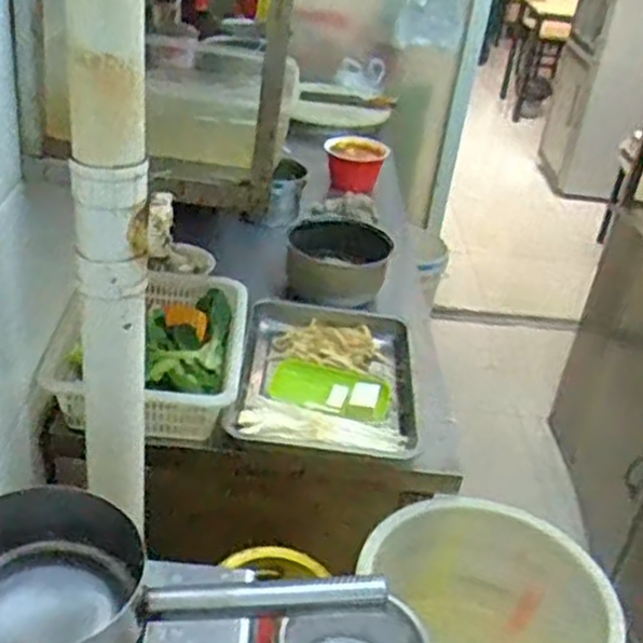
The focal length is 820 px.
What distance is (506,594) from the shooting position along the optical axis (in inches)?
48.57

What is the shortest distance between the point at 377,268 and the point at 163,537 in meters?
0.638

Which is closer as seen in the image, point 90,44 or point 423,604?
point 90,44

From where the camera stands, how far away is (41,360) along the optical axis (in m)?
1.093

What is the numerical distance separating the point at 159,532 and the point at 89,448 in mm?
245

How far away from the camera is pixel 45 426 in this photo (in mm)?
1133

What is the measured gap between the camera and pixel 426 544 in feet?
3.994

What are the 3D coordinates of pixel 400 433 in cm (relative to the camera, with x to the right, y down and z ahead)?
(11.9, 16.9, 124.2)

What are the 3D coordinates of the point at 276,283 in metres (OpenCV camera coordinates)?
(-0.083, -0.071, 1.524)

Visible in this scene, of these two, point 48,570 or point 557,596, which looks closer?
point 48,570

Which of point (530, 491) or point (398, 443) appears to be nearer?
point (398, 443)

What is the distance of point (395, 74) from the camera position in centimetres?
267.4

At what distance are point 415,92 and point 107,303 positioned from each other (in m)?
2.050

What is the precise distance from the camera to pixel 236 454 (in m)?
1.187

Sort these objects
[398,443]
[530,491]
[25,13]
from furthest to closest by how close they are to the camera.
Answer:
1. [530,491]
2. [398,443]
3. [25,13]

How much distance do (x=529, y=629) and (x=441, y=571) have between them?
6.17 inches

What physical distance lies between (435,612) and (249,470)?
13.91 inches

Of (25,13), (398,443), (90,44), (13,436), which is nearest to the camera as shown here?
(90,44)

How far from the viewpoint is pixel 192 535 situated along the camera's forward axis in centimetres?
128.0

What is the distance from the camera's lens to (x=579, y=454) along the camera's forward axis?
7.017ft

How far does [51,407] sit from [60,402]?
0.015m

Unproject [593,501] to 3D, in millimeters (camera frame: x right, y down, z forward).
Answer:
(705, 466, 2147)

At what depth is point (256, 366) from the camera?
1355mm
